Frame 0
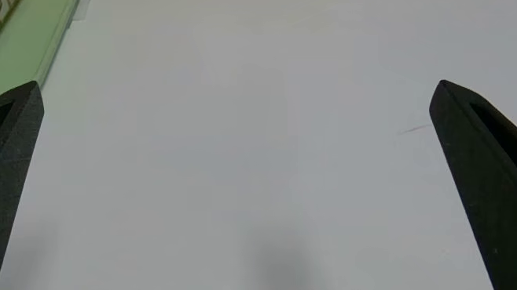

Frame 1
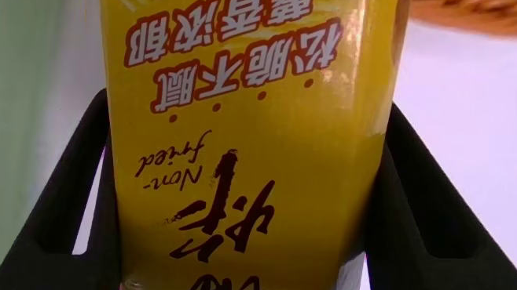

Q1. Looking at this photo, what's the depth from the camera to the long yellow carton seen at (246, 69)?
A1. ~8.3 centimeters

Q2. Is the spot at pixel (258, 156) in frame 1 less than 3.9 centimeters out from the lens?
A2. nope

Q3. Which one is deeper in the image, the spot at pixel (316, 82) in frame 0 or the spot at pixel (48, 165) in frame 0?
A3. the spot at pixel (316, 82) in frame 0

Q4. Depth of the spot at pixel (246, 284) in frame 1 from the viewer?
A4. ~10.2 centimeters

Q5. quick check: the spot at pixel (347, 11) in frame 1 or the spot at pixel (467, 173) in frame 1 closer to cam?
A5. the spot at pixel (347, 11) in frame 1

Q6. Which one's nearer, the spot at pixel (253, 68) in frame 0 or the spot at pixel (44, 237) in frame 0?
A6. the spot at pixel (44, 237) in frame 0

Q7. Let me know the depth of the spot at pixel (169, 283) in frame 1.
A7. ~10.2 centimeters

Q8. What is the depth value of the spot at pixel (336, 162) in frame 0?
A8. ~25.8 centimeters

